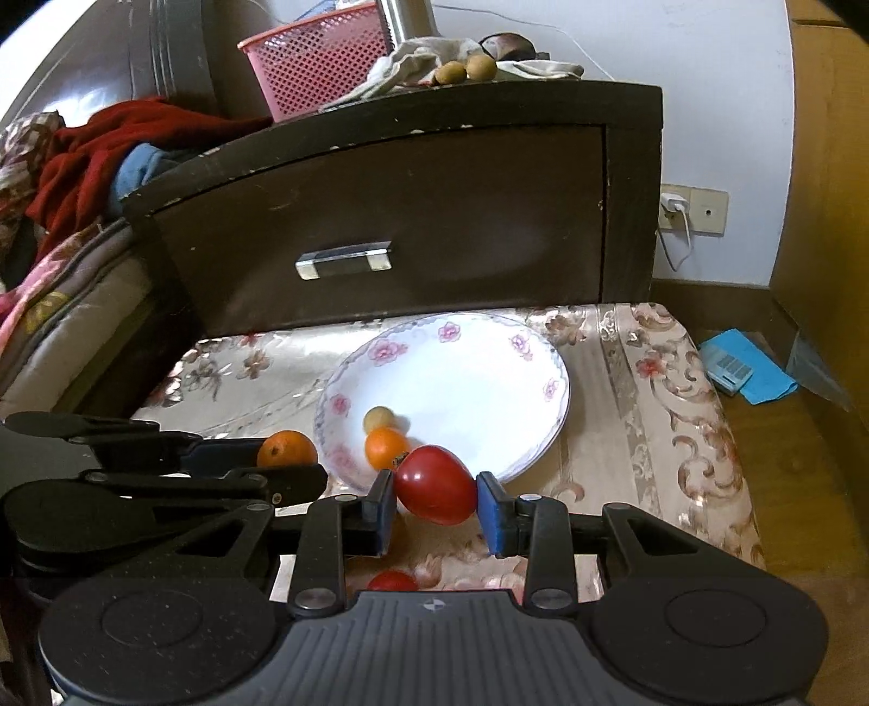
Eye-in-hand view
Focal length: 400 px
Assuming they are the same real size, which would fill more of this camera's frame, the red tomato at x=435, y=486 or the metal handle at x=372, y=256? the red tomato
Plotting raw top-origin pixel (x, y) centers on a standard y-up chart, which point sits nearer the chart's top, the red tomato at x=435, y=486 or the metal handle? the red tomato
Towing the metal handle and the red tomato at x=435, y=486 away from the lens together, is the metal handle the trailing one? no
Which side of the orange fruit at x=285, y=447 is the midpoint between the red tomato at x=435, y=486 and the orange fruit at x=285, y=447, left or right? right
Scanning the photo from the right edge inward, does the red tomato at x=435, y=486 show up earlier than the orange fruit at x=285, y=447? yes
